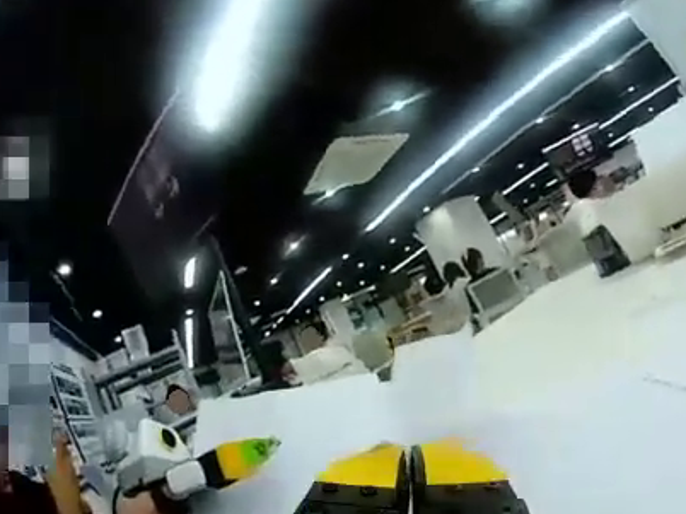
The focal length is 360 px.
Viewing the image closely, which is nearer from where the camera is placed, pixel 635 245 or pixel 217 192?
pixel 635 245

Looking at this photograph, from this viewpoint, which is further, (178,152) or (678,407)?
(178,152)

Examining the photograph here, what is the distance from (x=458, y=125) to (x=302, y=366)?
3.294 meters

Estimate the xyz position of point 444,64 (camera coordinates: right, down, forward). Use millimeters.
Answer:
(853, -1808, 2891)

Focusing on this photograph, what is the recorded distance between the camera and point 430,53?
272.4cm

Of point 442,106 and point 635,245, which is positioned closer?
point 635,245

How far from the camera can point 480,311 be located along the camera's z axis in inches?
114.80

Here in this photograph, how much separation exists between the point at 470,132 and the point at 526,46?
1.375 m

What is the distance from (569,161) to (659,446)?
3.086 metres

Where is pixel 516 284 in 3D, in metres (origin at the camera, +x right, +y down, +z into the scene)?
(1.469, 0.222, 2.808)

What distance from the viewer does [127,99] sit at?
6.295 feet

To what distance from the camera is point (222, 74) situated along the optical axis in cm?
189.0

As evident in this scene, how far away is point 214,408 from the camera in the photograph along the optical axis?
1.193 ft

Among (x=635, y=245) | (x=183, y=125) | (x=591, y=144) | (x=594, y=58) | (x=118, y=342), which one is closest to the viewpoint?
(x=635, y=245)

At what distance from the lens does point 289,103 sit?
2722 mm

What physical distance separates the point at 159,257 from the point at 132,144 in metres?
1.896

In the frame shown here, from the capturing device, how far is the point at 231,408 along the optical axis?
14.36 inches

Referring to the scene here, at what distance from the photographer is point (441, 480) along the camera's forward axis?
0.251ft

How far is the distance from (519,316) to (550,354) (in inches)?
16.00

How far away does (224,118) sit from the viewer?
2.560 metres

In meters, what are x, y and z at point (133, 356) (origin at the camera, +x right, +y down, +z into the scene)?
(-2.849, 1.216, 4.087)

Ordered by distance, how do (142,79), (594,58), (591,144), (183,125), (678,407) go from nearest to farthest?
(678,407) → (183,125) → (142,79) → (591,144) → (594,58)

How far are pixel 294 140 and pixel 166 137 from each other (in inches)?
97.46
